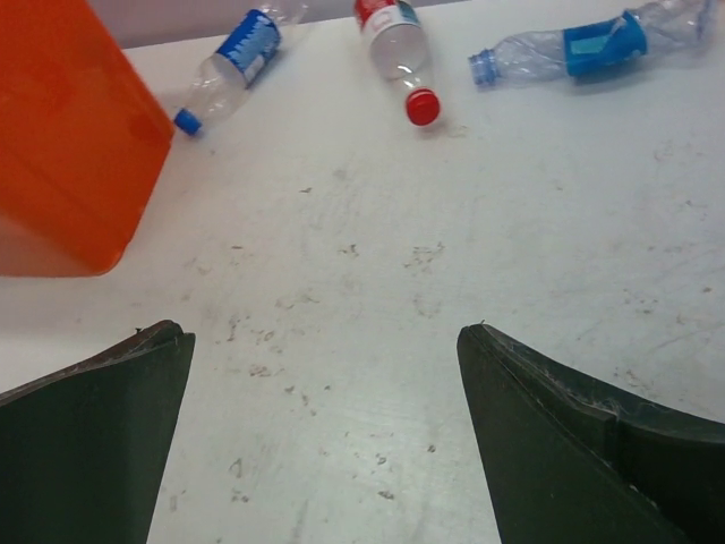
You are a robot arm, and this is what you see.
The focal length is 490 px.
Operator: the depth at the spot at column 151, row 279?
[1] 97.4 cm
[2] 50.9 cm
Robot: 2
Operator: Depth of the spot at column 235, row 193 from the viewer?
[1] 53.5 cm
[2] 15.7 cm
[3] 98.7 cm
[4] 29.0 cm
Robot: 1
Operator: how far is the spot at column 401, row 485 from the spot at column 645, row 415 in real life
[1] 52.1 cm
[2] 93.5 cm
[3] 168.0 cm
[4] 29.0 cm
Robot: 4
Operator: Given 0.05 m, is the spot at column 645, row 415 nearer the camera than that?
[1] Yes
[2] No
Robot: 2
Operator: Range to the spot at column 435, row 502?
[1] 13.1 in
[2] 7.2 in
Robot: 1
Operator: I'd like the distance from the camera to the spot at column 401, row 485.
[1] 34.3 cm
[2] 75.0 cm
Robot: 1
